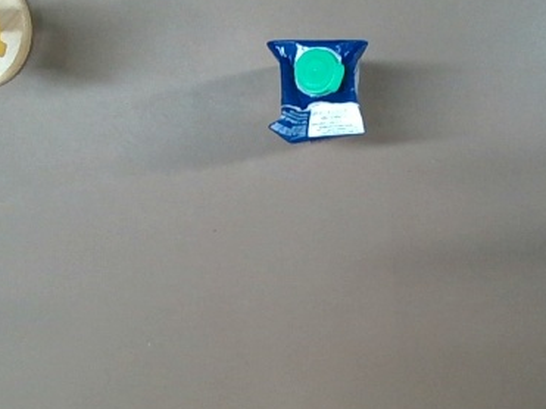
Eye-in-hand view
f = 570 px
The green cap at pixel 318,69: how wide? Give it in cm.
3.4 centimeters
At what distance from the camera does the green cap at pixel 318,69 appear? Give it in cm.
39.0 centimeters
